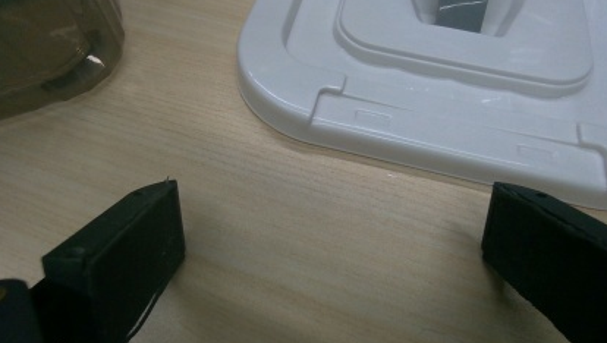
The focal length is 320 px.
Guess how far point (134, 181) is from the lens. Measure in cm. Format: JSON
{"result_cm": 10.9}
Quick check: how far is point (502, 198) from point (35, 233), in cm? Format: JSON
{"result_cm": 13.5}
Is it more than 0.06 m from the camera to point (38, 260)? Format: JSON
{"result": true}
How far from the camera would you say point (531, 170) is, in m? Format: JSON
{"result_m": 0.099}
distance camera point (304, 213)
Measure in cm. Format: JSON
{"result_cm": 10.3}
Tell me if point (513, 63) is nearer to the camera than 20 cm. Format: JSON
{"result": true}
